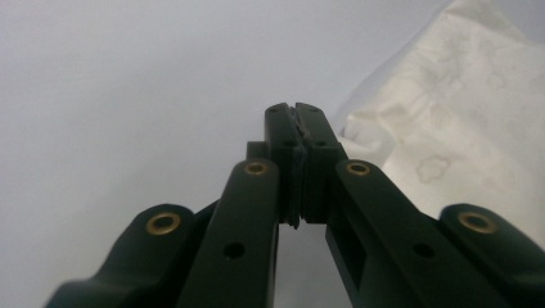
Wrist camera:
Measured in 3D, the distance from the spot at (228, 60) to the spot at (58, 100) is 10.2 centimetres.
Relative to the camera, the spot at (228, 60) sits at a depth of 18.1 centimetres.
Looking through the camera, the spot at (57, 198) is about 13.9 centimetres away.
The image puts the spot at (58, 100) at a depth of 16.0 centimetres.
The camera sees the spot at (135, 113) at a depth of 16.2 centimetres.
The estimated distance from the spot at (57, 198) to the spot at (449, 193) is 21.1 centimetres.
